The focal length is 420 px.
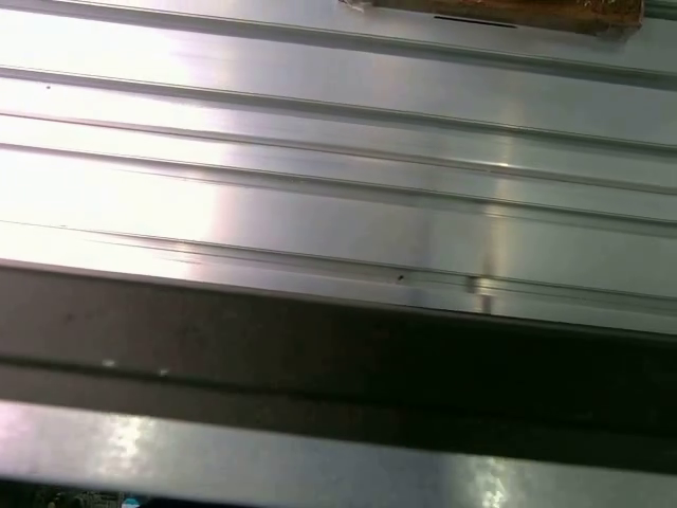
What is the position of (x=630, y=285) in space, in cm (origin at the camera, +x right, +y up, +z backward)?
(16.1, -1.4, -22.7)

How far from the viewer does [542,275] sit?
0.228 meters

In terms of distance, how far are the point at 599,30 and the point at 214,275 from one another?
24.9cm

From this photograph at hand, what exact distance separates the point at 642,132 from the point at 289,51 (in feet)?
0.657

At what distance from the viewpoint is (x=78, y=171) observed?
227 millimetres

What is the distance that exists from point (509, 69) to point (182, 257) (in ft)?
0.679

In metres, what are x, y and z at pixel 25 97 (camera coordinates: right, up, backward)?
(-0.171, 0.089, -0.227)

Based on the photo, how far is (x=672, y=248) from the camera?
23.0 cm

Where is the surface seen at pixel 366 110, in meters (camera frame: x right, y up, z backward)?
(0.016, 0.081, -0.228)

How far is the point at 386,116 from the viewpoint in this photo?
0.749ft

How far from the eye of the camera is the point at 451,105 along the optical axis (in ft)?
0.751

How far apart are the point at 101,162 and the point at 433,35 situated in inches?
7.69

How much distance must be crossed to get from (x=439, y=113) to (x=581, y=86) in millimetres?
81

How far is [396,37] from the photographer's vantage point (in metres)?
0.229

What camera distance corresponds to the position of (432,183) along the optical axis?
0.750ft

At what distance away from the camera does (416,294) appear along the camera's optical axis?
225mm

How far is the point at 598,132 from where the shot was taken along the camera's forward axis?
229 millimetres

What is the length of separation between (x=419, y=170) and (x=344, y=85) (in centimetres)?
6.2
